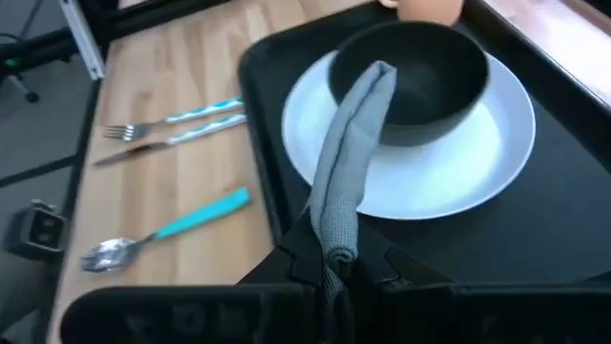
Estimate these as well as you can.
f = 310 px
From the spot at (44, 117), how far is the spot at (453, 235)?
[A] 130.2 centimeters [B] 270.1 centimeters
B
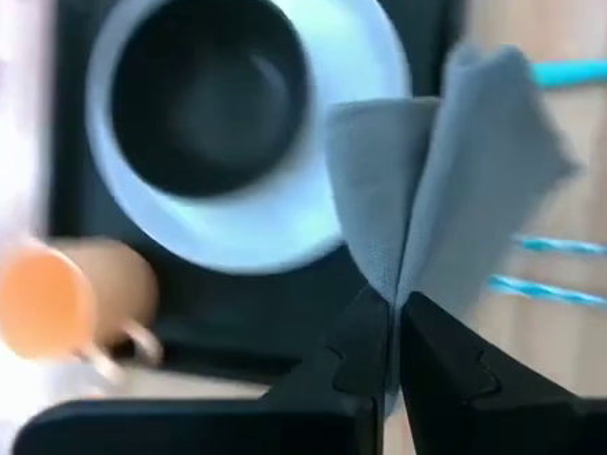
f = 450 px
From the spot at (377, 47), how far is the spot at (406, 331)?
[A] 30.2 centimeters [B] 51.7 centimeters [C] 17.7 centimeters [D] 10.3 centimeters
A
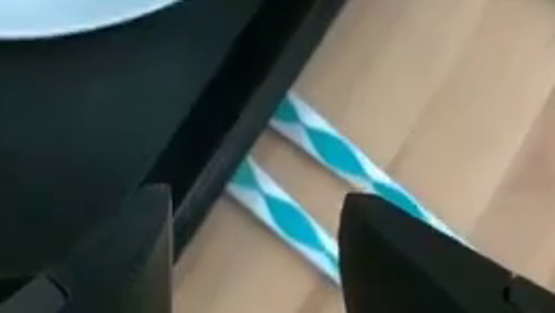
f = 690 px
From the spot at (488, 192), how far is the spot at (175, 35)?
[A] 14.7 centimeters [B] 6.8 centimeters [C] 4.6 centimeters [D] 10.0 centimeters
A
